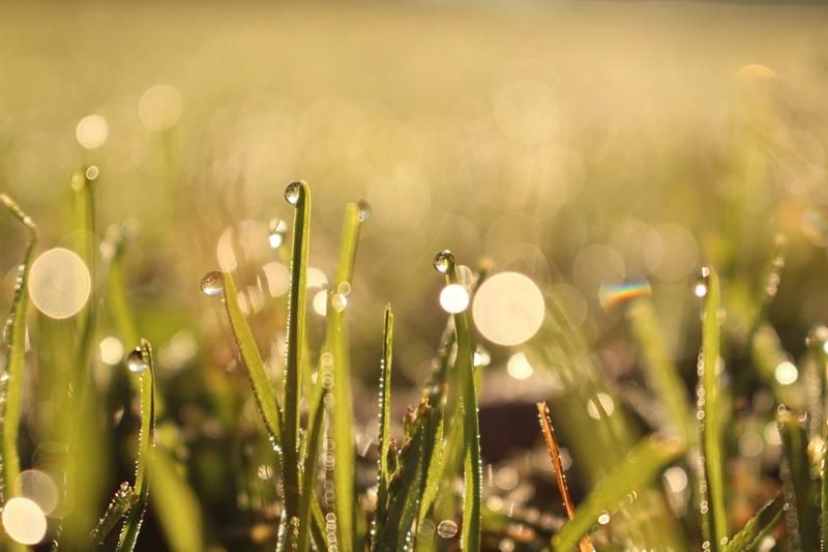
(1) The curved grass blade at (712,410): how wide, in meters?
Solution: 0.002 m.
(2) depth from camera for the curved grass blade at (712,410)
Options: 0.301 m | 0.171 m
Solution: 0.171 m
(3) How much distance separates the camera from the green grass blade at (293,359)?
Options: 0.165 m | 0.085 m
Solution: 0.165 m
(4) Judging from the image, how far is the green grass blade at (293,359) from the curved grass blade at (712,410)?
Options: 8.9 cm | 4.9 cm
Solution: 4.9 cm
